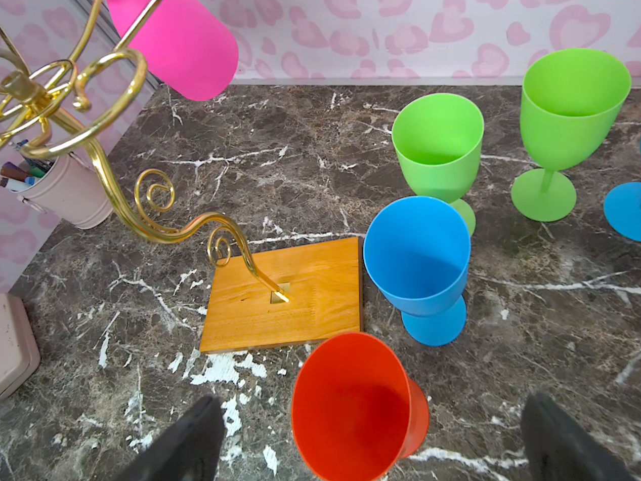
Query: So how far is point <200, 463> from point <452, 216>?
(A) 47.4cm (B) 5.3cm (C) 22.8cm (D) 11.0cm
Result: (C) 22.8cm
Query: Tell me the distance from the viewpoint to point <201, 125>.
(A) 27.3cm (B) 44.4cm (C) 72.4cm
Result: (C) 72.4cm
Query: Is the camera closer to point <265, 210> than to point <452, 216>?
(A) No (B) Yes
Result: (A) No
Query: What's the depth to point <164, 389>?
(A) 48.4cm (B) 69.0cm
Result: (A) 48.4cm
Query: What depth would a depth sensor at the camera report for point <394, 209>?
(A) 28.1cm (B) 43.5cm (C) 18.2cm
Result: (A) 28.1cm
